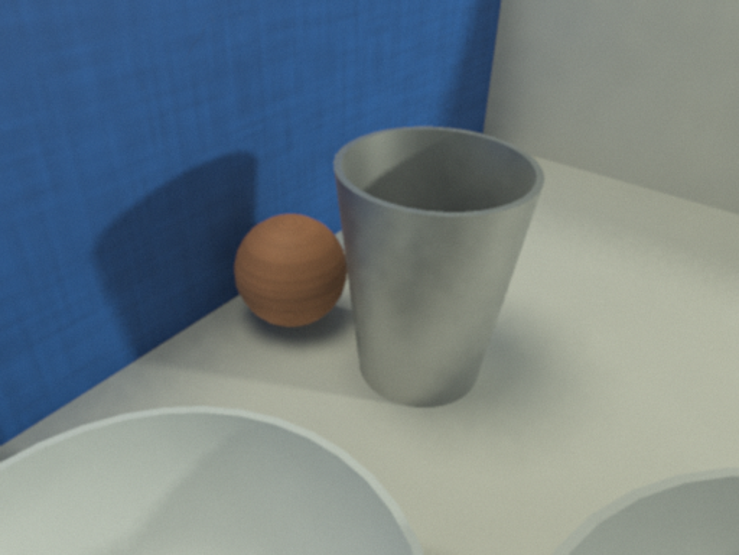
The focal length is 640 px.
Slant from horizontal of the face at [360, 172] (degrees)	83 deg
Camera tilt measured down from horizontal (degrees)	34 deg
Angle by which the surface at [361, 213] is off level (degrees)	83 deg
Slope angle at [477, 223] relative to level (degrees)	84 deg
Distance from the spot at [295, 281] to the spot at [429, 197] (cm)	7.4 cm
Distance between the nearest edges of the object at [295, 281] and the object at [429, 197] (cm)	1.3 cm
